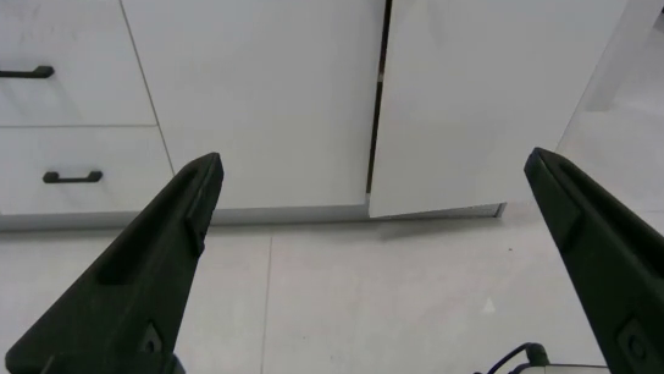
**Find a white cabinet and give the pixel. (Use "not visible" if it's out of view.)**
<265, 73>

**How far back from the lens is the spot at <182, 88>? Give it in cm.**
67.6

